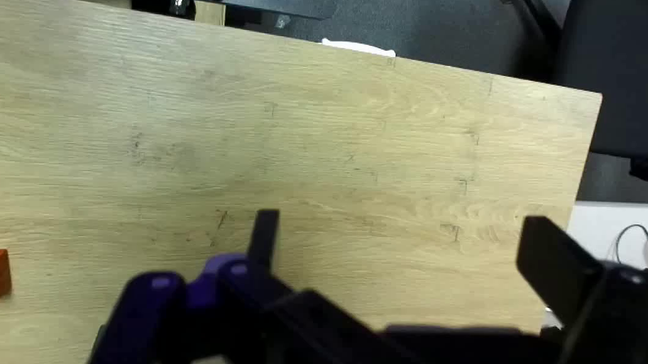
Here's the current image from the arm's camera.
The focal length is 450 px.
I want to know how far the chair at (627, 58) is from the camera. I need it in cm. The depth at the chair at (627, 58) is 107.4 cm.
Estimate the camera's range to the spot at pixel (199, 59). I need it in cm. In this image, the depth of the spot at pixel (199, 59) is roughly 44.7 cm.
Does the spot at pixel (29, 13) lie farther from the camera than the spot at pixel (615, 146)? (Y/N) N
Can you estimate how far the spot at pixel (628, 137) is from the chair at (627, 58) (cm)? The distance separating the chair at (627, 58) and the spot at pixel (628, 137) is roughly 19.1 cm.
